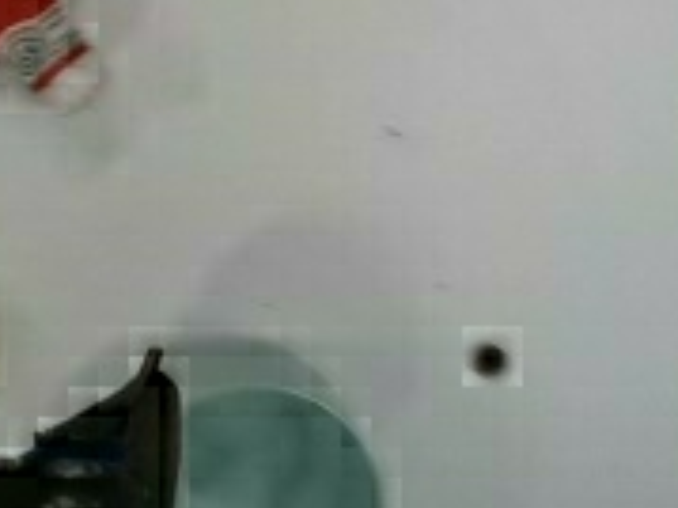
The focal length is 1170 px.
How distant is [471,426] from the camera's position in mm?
562

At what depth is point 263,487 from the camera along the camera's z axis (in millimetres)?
552

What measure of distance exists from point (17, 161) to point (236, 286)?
4.73 inches

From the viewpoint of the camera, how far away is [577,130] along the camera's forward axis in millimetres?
572

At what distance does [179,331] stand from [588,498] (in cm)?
20.5

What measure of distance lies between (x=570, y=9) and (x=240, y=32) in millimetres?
154

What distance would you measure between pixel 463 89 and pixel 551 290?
104mm

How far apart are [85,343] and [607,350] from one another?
0.247 meters

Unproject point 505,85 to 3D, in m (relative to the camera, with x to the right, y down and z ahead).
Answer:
(0.079, -0.080, 0.563)

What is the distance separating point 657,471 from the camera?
1.860 ft

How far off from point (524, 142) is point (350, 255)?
10.0 centimetres

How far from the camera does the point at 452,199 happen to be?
0.567 metres

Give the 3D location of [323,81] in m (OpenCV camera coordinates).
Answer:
(-0.007, -0.081, 0.546)

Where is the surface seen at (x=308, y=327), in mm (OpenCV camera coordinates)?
(-15, 35, 559)

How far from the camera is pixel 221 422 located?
550 millimetres

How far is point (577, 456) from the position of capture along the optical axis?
0.566 meters

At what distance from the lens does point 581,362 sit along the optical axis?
0.571m

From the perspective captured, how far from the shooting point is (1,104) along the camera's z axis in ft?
1.725
